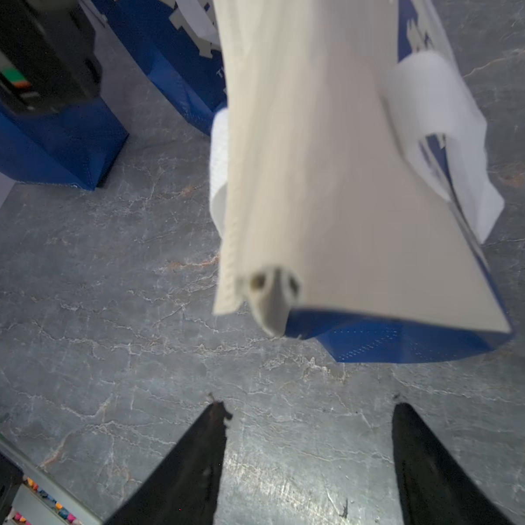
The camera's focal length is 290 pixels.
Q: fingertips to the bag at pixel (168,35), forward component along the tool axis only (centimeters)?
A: approximately 24.4 cm
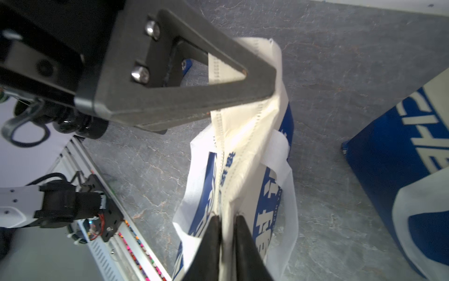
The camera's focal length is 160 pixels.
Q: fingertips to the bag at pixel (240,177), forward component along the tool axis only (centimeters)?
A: approximately 0.7 cm
